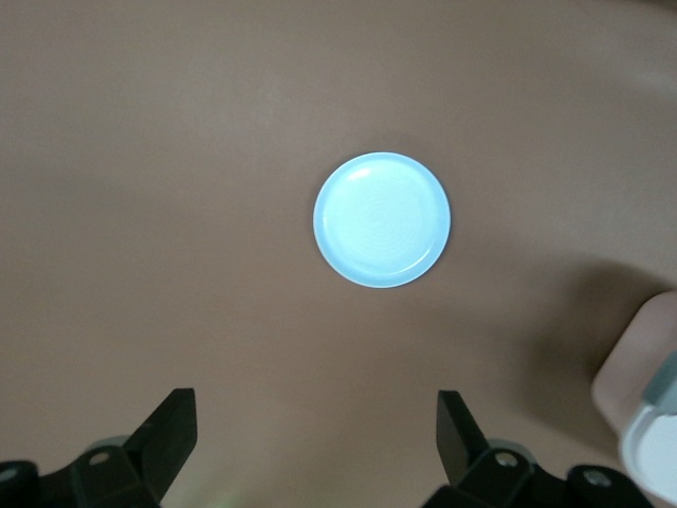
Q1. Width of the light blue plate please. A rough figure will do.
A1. roughly 19cm

